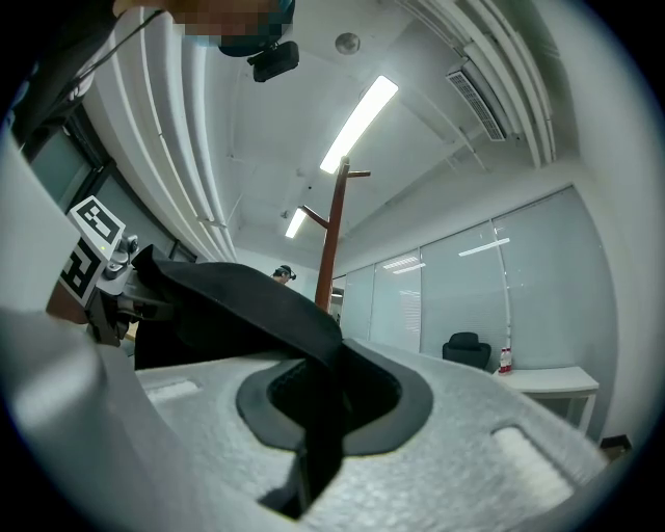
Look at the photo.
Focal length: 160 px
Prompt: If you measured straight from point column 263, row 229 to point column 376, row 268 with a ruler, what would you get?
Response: It's about 326 cm.

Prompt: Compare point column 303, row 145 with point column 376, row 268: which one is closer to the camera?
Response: That's point column 303, row 145.

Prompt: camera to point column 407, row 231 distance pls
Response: The depth is 263 cm.

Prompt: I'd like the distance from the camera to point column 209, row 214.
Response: It's about 160 cm away.

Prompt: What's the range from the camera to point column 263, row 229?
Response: Point column 263, row 229 sits about 418 cm away.

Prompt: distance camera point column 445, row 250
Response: Point column 445, row 250 sits about 195 cm away.

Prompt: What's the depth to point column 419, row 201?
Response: It's 251 cm away.

